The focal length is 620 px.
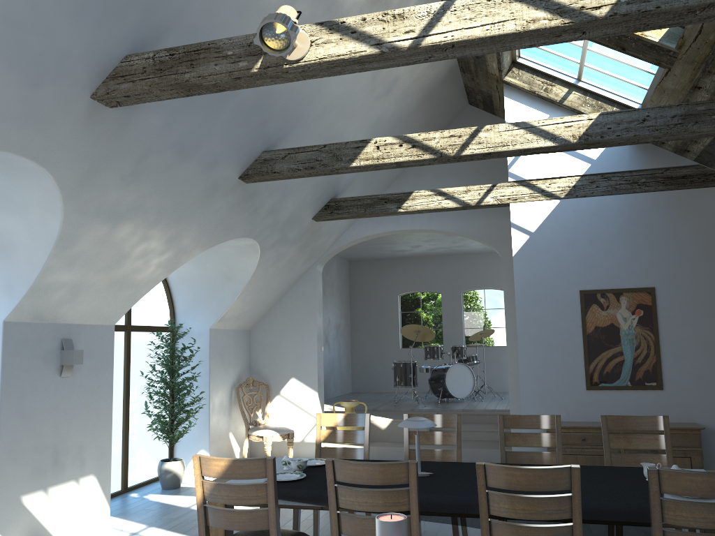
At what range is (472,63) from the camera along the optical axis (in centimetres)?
697

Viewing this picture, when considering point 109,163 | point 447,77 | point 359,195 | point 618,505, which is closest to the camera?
point 618,505

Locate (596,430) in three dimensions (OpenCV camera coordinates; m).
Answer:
(2.36, 1.60, 6.10)

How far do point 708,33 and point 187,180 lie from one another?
4011mm

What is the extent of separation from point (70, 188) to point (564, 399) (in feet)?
16.8

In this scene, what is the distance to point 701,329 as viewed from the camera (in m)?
6.25

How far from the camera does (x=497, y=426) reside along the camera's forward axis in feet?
30.1

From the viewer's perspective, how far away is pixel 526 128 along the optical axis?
16.4ft

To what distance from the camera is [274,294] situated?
857cm

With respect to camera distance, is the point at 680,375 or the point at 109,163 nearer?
the point at 109,163

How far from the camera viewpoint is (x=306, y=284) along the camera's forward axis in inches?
347

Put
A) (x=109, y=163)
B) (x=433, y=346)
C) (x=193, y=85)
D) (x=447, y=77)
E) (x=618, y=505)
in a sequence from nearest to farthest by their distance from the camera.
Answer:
(x=618, y=505)
(x=193, y=85)
(x=109, y=163)
(x=447, y=77)
(x=433, y=346)

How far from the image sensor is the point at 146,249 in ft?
17.9

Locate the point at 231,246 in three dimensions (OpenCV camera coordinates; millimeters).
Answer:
(-1441, -251, 7078)

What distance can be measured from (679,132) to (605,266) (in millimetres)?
2144

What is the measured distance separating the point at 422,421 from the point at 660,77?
4013 millimetres

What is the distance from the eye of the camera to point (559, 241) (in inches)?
264

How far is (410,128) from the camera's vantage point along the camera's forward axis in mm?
7634

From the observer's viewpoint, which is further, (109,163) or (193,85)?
(109,163)

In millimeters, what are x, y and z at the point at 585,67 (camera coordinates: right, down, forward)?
(2342, -2062, 6362)

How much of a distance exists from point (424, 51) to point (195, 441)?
238 inches

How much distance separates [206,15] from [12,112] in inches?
51.2

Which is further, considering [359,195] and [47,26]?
[359,195]
